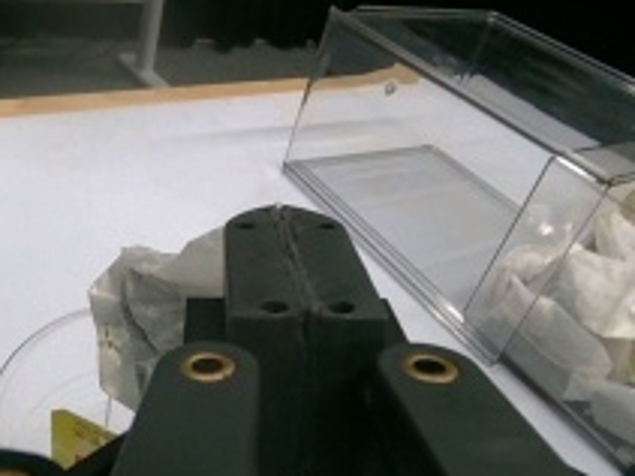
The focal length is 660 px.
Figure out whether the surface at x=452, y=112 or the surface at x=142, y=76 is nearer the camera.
The surface at x=452, y=112

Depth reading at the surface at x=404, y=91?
35.2 cm

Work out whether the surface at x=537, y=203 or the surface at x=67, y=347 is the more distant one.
The surface at x=537, y=203

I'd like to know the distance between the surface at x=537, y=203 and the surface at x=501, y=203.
1.8 cm

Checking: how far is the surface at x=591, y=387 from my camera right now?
31.3 cm

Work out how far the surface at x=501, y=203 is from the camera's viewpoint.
32.2 cm

